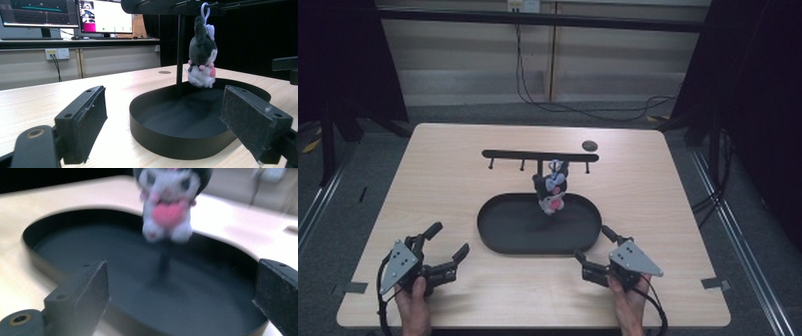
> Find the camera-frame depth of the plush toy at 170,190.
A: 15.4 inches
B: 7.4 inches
B
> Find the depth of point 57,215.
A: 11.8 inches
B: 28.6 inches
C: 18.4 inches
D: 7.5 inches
A
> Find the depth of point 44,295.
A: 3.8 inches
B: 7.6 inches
B
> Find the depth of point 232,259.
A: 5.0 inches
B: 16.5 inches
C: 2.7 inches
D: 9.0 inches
D
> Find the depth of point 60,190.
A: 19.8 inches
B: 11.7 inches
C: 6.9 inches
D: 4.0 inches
A
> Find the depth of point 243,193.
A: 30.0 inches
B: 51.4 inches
B
